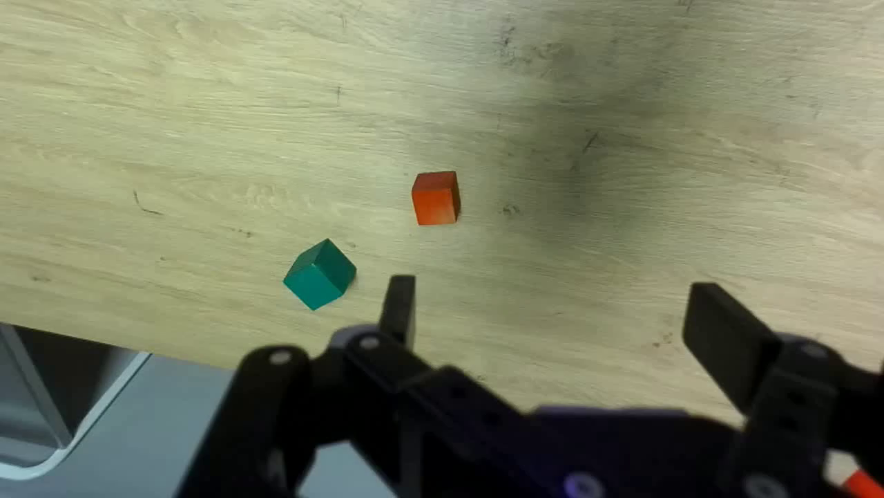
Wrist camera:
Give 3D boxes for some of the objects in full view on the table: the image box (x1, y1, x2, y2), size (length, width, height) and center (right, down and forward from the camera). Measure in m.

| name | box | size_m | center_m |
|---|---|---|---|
| orange cube | [412, 171, 461, 225] | [0.043, 0.041, 0.030] | [-0.004, -0.052, 0.511] |
| teal cube | [283, 239, 356, 310] | [0.057, 0.056, 0.041] | [-0.140, 0.028, 0.584] |

